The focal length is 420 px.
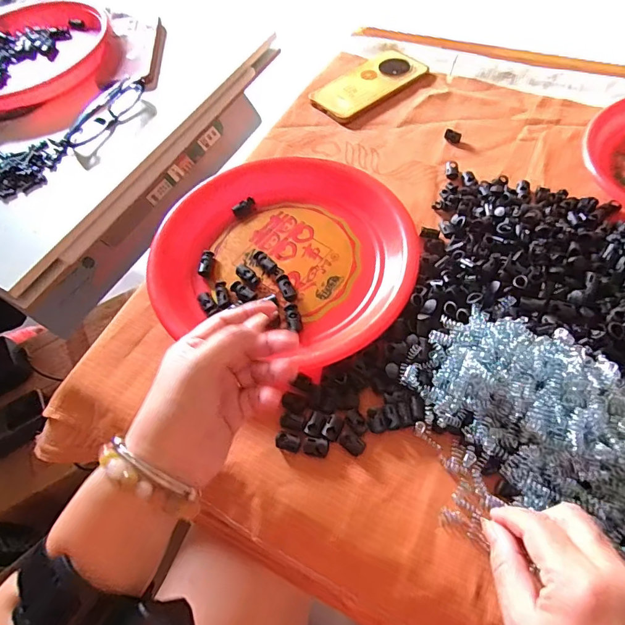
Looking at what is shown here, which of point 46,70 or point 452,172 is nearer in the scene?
point 452,172

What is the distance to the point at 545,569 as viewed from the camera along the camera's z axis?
22.6cm

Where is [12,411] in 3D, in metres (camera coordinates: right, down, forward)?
(-0.454, 0.149, 0.635)

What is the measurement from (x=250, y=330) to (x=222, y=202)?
231 millimetres

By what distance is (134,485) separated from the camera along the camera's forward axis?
230 mm

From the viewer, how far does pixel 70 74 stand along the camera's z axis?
59.1cm

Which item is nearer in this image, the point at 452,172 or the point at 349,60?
the point at 452,172

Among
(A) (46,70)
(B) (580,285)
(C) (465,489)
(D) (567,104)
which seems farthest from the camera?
(A) (46,70)

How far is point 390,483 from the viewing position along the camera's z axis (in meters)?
0.321

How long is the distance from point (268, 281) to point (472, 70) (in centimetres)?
42.8

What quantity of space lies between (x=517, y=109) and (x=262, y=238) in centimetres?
36.9

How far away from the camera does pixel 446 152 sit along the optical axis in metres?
0.502

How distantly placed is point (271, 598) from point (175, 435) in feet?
0.635

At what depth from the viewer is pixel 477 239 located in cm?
40.2

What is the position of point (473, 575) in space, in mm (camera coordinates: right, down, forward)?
(110, 180, 287)

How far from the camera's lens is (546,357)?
0.996 feet

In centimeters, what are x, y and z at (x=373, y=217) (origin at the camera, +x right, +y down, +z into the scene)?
(6.5, -10.1, 44.4)

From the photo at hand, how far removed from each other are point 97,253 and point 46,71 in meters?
0.312

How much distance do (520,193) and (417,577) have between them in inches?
15.02

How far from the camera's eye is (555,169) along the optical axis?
0.471 metres

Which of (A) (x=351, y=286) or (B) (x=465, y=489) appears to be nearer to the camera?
(B) (x=465, y=489)

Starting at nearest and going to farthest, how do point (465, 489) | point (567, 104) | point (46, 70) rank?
point (465, 489) → point (567, 104) → point (46, 70)

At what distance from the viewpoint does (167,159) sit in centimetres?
53.0
